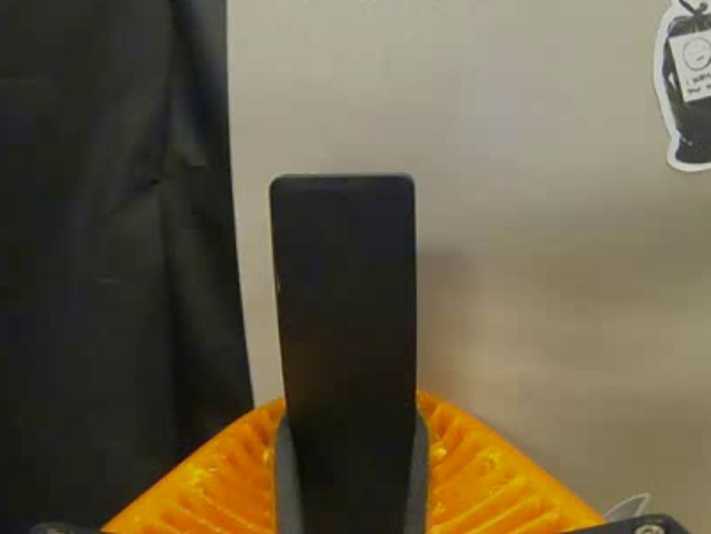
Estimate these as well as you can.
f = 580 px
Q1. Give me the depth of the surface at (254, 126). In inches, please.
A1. 7.0 in

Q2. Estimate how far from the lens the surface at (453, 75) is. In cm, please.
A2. 15.0 cm

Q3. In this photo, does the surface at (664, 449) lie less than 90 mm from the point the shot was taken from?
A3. no

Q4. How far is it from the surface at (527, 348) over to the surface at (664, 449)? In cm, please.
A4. 6.6 cm

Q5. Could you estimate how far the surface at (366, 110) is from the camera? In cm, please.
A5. 16.2 cm

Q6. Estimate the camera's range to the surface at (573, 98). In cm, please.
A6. 13.9 cm

